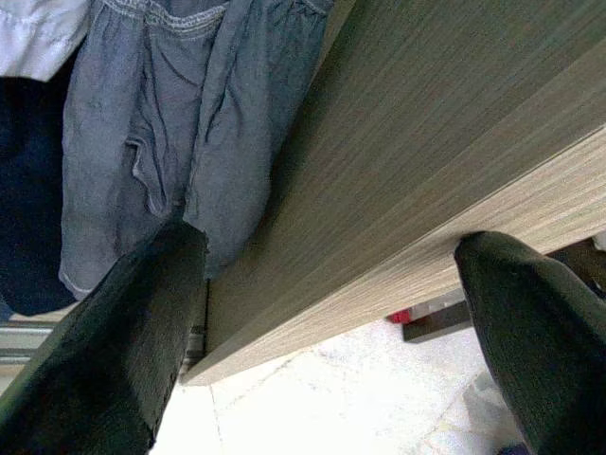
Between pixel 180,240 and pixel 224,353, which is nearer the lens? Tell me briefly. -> pixel 180,240
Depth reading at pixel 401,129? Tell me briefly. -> The depth is 119 millimeters.
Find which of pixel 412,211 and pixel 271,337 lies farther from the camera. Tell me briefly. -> Pixel 271,337 is further away.
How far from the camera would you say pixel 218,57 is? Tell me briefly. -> Pixel 218,57 sits about 190 millimeters away.
